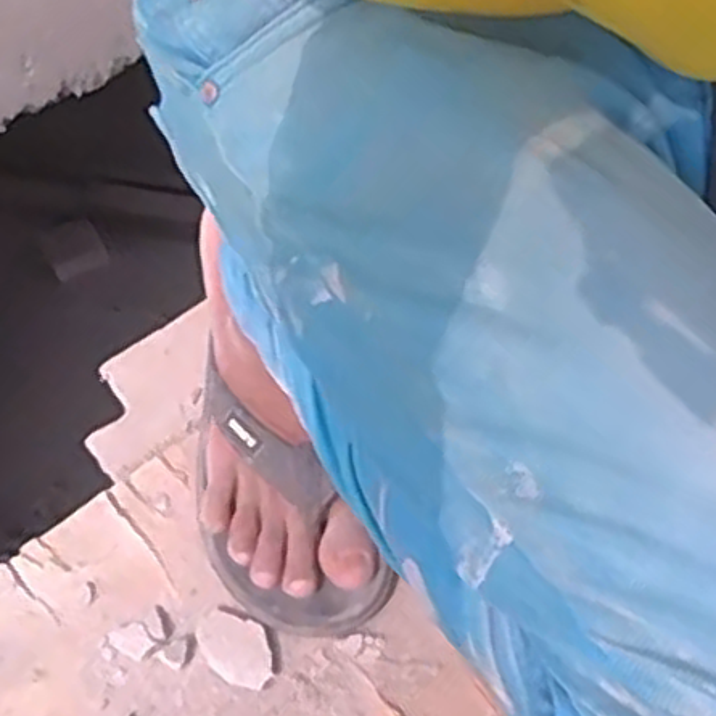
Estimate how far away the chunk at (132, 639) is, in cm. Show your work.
Endpoints: (119, 626), (142, 660)
Physical size ≈ 2.3 cm
Size in pixels = √((142 - 119)² + (660 - 626)²) = 41 px
Focal length ≈ 1010 px
Distance from the camera = focal length · physical size / size in pixels = 1010 · 2.3 / 41 = 56.7 cm
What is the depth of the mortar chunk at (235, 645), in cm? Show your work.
Endpoints: (234, 611), (234, 686)
Physical size ≈ 4.3 cm
Size in pixels = 686 - 611 = 75 px
Distance from the camera = focal length · physical size / size in pixels = 1010 · 4.3 / 75 = 57.9 cm
